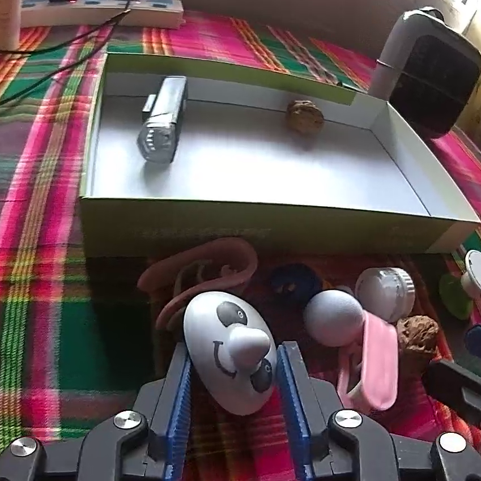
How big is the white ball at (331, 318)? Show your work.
True size ≈ 2.5 cm
Edges: (303, 318), (364, 318)
Size in the image = 364 - 303 = 61 px
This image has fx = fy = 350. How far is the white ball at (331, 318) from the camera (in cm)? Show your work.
Depth = focal length × true size / size in the image = 350 × 2.5 / 61 = 14.3 cm
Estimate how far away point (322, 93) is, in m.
0.253
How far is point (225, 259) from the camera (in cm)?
14.4
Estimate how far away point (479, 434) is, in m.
0.138
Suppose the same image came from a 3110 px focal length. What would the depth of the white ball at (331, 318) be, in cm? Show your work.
Depth = focal length × true size / size in the image = 3110 × 2.5 / 61 = 127.5 cm
